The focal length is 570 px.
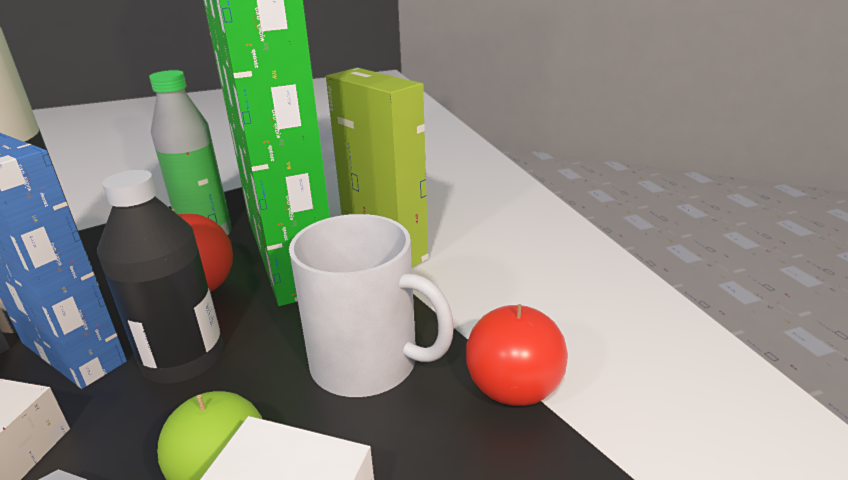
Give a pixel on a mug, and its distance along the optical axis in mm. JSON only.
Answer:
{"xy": [362, 305], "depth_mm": 370}

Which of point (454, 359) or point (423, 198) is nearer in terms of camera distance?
point (454, 359)

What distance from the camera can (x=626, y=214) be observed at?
245.6 centimetres

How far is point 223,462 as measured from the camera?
285 mm

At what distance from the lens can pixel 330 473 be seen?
0.912 feet

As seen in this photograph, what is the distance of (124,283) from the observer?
382 millimetres

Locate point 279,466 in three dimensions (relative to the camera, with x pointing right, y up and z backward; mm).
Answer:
(-71, -112, -282)

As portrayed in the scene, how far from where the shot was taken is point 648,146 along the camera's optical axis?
9.351 feet

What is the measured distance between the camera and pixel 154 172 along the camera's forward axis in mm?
786

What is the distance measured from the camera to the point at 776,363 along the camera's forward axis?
1646 millimetres

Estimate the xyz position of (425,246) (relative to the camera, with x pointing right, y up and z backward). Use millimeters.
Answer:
(1, -6, -557)

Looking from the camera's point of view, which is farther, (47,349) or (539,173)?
(539,173)

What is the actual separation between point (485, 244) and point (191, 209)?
30.3 centimetres

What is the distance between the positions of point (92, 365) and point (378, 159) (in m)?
0.275

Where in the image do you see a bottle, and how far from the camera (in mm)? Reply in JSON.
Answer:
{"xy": [186, 151], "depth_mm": 556}

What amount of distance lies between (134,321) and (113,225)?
7.0cm

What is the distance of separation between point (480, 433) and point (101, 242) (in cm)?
28.3

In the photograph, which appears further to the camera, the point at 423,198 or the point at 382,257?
the point at 423,198

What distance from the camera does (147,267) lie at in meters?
0.378
